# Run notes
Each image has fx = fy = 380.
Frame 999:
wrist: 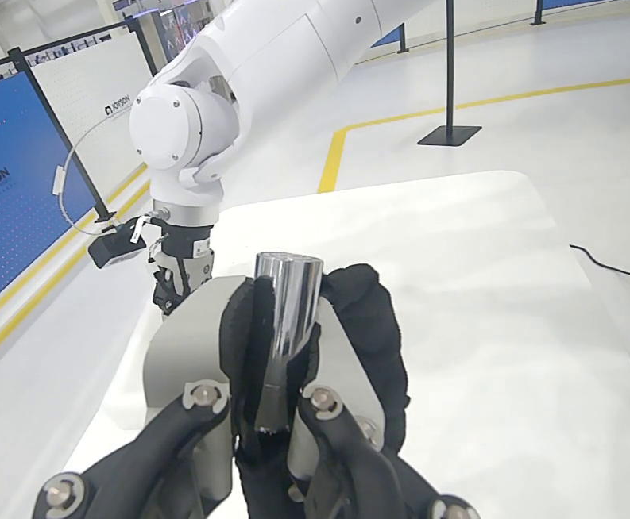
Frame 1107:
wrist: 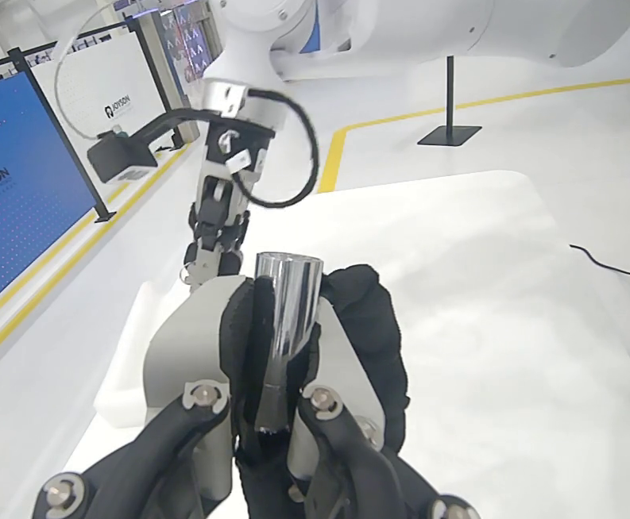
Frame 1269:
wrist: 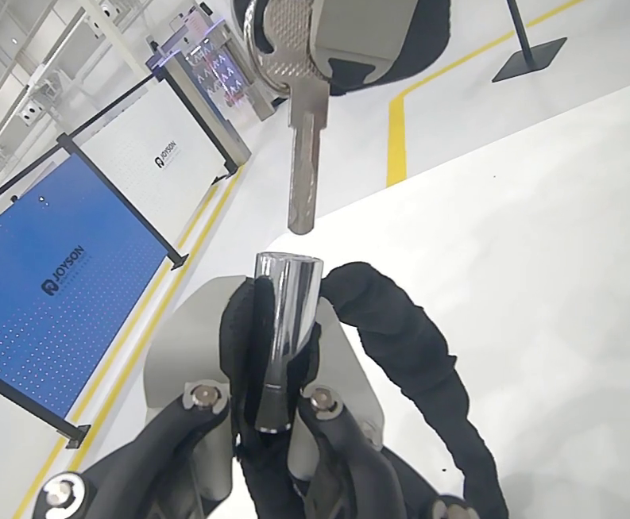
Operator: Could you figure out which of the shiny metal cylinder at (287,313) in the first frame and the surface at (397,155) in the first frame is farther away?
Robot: surface at (397,155) in the first frame
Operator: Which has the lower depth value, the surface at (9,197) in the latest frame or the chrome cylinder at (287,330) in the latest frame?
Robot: chrome cylinder at (287,330) in the latest frame
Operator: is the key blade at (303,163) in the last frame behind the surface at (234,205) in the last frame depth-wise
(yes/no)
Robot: no
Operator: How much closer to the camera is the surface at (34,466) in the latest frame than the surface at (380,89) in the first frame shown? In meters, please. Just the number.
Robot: 2.23
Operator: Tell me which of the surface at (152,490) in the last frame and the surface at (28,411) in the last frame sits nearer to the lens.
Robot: surface at (152,490) in the last frame
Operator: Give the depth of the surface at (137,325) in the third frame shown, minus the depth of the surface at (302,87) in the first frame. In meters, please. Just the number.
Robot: 2.07
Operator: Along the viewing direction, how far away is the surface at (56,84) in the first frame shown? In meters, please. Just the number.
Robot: 2.42
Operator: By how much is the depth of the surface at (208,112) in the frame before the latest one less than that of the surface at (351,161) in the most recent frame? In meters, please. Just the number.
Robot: 2.20
